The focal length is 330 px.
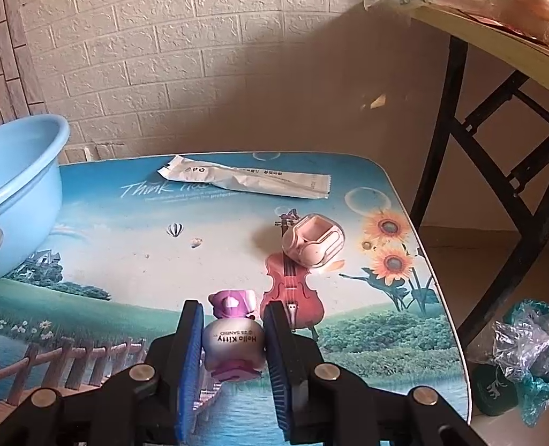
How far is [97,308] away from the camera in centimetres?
22.1

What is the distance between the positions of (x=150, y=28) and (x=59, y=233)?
0.582 m

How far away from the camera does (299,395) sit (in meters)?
0.070

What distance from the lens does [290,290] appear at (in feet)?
0.799

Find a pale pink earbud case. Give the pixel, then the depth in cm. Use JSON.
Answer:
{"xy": [311, 242], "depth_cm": 24.6}

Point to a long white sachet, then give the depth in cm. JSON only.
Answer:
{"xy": [247, 178], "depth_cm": 32.8}

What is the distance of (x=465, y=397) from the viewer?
0.169 metres

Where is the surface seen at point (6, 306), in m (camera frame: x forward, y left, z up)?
(0.210, 0.233, -0.075)

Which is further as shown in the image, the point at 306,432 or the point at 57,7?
the point at 57,7

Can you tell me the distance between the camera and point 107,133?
31.98 inches

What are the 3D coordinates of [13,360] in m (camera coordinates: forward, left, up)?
(0.173, 0.194, -0.106)

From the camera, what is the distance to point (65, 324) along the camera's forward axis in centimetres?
20.5

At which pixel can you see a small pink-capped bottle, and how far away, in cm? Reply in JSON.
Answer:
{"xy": [233, 339], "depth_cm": 10.3}

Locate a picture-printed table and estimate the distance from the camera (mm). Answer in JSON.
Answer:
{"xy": [134, 231], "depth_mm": 291}

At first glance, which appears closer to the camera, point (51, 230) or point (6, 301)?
point (6, 301)

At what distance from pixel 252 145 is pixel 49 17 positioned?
2.162 ft

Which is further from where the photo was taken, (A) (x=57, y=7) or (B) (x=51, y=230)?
(A) (x=57, y=7)

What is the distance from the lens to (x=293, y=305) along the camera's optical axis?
232 mm

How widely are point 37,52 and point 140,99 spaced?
35.2 centimetres

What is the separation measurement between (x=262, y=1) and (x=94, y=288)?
2.145 ft

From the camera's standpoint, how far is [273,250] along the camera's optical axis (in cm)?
27.7
